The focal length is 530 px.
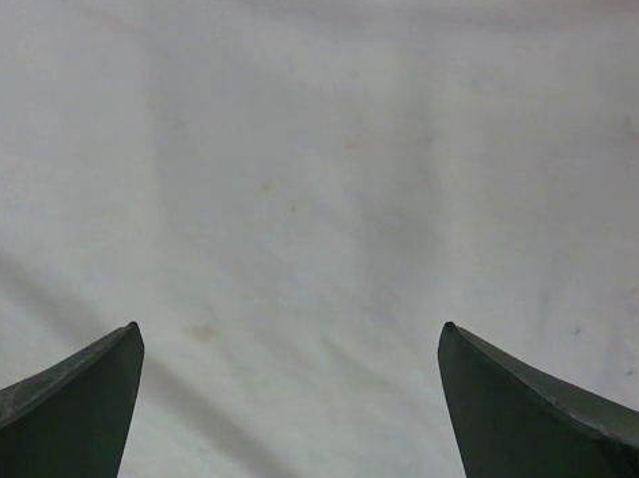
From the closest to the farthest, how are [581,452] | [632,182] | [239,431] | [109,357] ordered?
1. [581,452]
2. [109,357]
3. [632,182]
4. [239,431]

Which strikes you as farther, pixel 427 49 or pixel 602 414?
pixel 427 49

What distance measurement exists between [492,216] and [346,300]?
88mm

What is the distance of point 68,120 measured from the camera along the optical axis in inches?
12.16

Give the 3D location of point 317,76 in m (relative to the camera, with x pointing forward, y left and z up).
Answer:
(0.289, 0.001, 0.087)

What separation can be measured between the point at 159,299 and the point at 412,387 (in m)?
0.152

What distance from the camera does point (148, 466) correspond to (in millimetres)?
309

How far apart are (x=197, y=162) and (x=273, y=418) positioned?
152 mm

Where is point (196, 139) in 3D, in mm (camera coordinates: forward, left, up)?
(299, 69, 56)

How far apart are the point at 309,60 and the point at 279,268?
0.372 feet

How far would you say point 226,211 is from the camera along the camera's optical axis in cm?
29.8

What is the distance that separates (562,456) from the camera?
82 millimetres

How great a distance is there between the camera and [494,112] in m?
0.277

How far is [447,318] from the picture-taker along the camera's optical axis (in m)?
0.283

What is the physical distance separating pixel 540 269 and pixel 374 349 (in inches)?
3.75

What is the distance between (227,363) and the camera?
0.300m

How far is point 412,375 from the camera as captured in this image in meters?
0.286

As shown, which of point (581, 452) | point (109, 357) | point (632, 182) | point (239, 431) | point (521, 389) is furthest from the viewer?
point (239, 431)

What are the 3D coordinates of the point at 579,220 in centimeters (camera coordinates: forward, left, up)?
(27.3, -13.1, 0.9)

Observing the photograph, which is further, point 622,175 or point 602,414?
point 622,175

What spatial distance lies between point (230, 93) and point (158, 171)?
61 millimetres

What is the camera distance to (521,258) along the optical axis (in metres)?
0.278

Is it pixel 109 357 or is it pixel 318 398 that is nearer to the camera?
pixel 109 357
